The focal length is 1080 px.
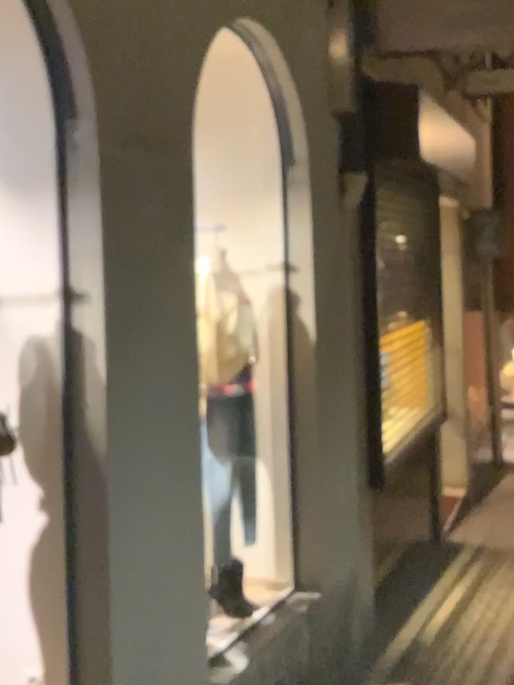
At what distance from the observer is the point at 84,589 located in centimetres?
344

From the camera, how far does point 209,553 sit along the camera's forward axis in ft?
13.9

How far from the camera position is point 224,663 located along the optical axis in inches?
172

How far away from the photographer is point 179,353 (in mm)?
3699

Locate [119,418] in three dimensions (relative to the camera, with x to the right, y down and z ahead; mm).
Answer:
(-427, 234, 3442)

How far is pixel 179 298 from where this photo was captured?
3.67m

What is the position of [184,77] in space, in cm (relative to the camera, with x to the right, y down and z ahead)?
(-26, -95, 384)

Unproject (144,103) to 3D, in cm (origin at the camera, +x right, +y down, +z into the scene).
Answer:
(-37, -79, 353)

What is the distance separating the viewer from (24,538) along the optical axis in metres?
3.52

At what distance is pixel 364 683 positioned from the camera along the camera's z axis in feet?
16.3

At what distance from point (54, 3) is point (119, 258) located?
802mm

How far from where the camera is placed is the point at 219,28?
4.30 metres

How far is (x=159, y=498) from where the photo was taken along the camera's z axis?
3.67 metres
